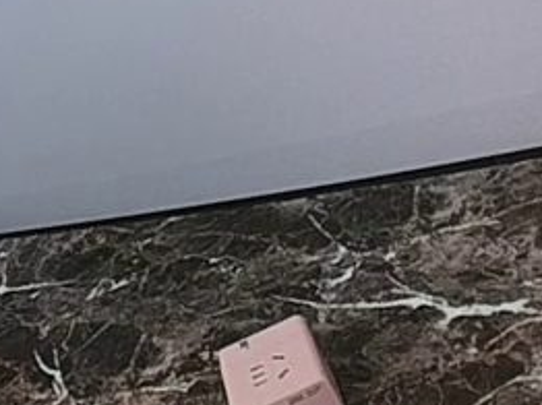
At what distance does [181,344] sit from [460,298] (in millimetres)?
217

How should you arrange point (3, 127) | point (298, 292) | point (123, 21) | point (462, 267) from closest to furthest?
point (462, 267), point (298, 292), point (123, 21), point (3, 127)

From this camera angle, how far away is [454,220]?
534 mm

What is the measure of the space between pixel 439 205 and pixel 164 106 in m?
0.265

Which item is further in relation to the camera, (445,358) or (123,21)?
(123,21)

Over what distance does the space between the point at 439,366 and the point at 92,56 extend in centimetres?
40.6

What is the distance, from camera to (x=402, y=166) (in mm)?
621

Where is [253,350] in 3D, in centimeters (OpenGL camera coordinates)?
(-0.9, -9.1, -43.1)

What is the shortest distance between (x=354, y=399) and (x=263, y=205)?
0.797 feet

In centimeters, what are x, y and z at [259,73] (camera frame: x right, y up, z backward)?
(-0.9, 10.9, -59.6)

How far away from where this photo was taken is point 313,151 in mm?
636

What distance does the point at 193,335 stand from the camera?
1.808 feet

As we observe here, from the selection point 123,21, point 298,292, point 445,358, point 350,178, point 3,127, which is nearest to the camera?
point 445,358

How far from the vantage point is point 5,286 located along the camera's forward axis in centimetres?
71.0

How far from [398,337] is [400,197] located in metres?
0.145

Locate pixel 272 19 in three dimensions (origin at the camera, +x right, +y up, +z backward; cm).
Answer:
(0.3, 14.6, -55.9)

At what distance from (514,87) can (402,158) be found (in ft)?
0.391

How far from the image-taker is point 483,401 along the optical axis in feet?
1.334

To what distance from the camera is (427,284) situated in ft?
1.628

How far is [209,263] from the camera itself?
0.611m

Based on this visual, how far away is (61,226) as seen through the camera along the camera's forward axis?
0.801 meters

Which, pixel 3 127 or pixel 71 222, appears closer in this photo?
pixel 3 127

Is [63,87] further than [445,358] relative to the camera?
Yes
